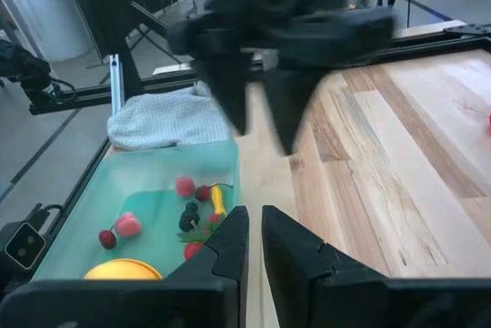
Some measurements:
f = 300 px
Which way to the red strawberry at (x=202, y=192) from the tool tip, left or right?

left

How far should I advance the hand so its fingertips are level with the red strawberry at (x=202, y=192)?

about 25.2 cm

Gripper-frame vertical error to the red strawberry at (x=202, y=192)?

down 11.3 cm

